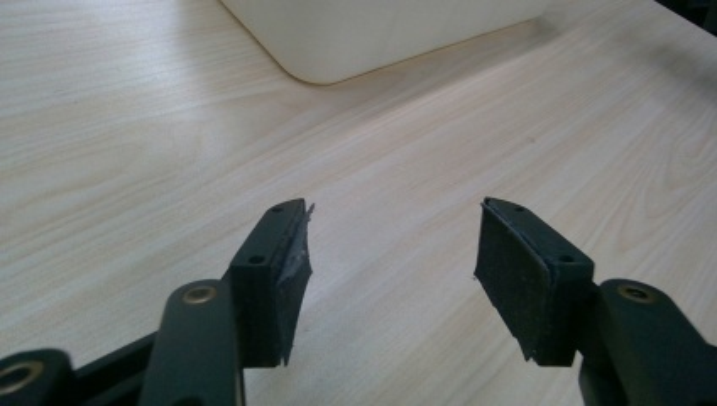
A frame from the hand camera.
Input: Give an estimate of the distance between the spot at pixel <347, 378> and the spot at pixel <579, 61>. Measure in cm.
Output: 32.9 centimeters.
Input: dist the spot at pixel <109, 154> to the spot at pixel <85, 181>? Measure in cm.
Output: 1.6 centimeters.
Input: Give the 3D distance separating the spot at pixel <706, 192> and the spot at pixel <102, 193>. Measure in cm.
Output: 36.1 centimeters.
Input: Which one's nearer, the spot at pixel <706, 192> or the spot at pixel <102, 193>?
Output: The spot at pixel <102, 193>.
